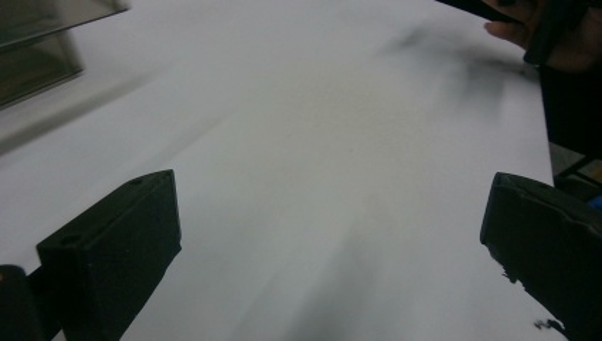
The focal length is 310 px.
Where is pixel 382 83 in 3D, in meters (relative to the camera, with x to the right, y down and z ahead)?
(0.078, -0.084, 0.294)

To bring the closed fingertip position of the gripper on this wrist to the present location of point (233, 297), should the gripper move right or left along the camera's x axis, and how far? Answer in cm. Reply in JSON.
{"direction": "left", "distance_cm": 4.0}

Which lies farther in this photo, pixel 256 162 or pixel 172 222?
pixel 256 162

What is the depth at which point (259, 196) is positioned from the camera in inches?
7.03

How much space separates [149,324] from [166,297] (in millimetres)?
12

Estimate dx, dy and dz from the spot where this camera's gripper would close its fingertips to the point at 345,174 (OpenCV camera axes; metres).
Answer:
(0.020, -0.005, 0.090)

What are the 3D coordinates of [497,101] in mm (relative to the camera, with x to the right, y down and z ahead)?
(198, -70, 309)

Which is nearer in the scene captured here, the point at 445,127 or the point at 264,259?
the point at 264,259

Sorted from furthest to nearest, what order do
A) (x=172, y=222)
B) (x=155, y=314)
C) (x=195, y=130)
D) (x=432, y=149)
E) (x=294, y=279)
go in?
(x=432, y=149)
(x=195, y=130)
(x=294, y=279)
(x=155, y=314)
(x=172, y=222)

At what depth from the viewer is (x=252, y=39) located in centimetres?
30.6

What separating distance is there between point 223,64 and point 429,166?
189 mm

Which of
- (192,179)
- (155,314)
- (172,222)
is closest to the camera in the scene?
(172,222)

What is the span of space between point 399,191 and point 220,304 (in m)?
0.129

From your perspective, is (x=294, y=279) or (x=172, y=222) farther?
(x=294, y=279)

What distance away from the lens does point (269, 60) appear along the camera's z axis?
28.5 cm

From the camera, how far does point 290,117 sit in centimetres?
23.4

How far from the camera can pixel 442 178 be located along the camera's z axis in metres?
0.219

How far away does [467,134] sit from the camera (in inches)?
10.30

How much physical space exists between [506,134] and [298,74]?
0.631 feet

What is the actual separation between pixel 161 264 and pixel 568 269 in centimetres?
9.1

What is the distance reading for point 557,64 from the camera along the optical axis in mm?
338

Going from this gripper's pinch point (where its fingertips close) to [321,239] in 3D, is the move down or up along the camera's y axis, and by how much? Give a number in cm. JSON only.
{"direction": "down", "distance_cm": 3.0}

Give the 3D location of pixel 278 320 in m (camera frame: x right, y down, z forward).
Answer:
(-0.010, 0.066, 0.135)

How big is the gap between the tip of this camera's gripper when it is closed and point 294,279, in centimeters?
5.9

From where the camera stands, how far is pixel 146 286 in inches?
2.84

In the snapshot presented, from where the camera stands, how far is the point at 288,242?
6.38 inches

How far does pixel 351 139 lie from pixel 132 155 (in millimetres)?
145
